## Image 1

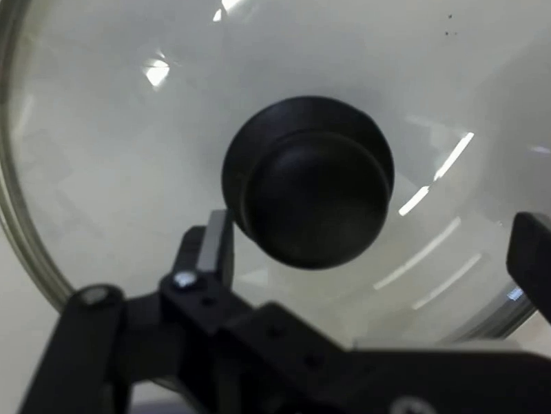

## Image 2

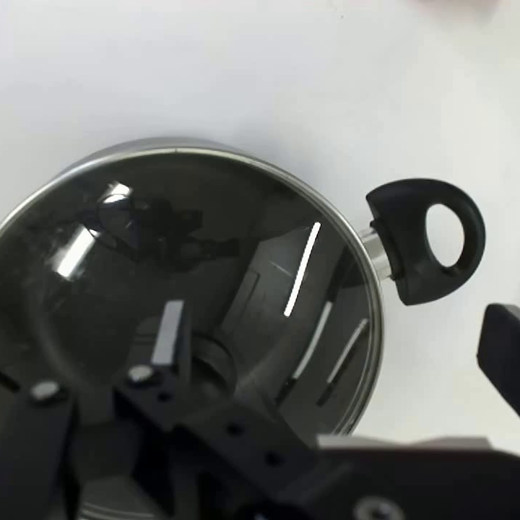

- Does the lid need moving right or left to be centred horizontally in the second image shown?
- right
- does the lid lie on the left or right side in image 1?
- left
